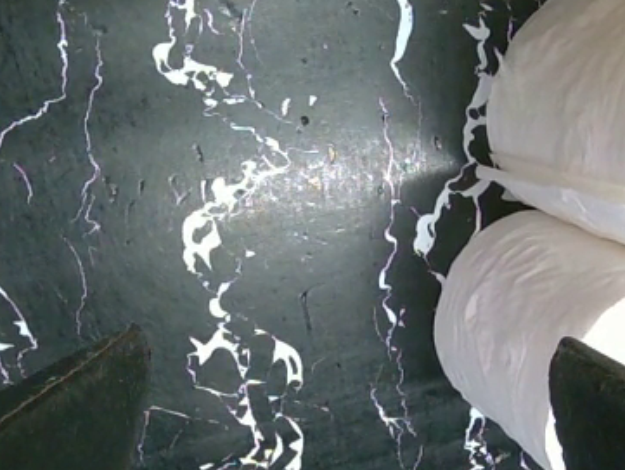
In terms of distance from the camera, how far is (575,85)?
25.3 cm

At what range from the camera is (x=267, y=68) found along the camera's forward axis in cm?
27.8

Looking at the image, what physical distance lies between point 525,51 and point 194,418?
0.726 feet

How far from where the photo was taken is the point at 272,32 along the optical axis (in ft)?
0.898

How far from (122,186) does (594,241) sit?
0.197m

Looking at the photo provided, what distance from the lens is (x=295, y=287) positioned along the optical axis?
0.310 m

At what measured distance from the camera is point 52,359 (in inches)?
11.27

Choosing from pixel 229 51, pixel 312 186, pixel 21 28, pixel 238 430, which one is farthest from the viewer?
pixel 238 430

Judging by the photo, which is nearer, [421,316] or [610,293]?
[610,293]

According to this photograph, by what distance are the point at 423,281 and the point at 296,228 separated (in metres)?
0.072

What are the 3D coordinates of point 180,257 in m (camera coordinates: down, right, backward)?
(0.010, -0.055, -0.290)

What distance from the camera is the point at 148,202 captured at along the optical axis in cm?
27.9

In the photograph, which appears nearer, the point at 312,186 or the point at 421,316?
the point at 312,186

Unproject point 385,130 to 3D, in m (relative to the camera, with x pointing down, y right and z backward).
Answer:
(-0.046, 0.032, -0.301)

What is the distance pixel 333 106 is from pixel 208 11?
0.207 ft

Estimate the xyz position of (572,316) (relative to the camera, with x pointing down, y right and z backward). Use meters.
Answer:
(0.031, 0.099, -0.253)

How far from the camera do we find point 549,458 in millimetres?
258

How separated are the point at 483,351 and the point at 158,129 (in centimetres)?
16.5

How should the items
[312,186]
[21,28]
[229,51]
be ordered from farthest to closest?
[312,186] > [229,51] > [21,28]

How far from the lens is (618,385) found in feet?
0.349

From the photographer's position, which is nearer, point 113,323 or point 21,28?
point 21,28

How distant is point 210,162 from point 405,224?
0.096m

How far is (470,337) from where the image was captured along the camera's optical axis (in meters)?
0.306
